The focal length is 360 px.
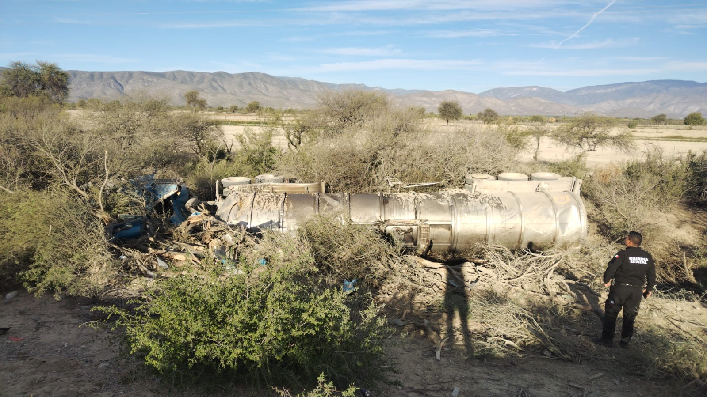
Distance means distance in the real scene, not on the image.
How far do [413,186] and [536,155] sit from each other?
13326 mm

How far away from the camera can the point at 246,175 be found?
13.9 metres

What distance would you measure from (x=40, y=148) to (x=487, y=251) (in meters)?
10.1

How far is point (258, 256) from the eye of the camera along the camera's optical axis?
231 inches

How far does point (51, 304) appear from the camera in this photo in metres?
5.83

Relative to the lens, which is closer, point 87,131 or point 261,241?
point 261,241

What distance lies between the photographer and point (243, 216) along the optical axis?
7484mm

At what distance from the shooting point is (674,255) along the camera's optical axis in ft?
29.0

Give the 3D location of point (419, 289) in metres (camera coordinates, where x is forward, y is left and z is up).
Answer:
(6.68, -1.21, -1.67)

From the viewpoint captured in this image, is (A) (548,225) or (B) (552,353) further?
(A) (548,225)

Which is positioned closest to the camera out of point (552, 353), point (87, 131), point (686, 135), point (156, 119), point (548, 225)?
point (552, 353)

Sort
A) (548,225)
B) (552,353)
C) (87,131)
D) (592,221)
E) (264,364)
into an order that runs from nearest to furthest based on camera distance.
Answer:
(264,364) < (552,353) < (548,225) < (592,221) < (87,131)

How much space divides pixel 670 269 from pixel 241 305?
9635mm

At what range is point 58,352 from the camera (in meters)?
4.49

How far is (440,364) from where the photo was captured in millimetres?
4711

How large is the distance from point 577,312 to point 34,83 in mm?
36089

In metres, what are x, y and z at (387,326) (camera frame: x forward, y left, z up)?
(5.63, -0.53, -1.98)

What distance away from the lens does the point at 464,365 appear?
471cm

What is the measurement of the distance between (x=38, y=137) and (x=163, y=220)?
14.8 feet

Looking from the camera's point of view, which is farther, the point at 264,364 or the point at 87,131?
the point at 87,131

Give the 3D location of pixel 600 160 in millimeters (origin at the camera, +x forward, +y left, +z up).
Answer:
(22141, -15030, 2343)

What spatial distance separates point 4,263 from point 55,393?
12.9ft

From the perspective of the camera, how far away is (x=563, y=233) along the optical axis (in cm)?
761
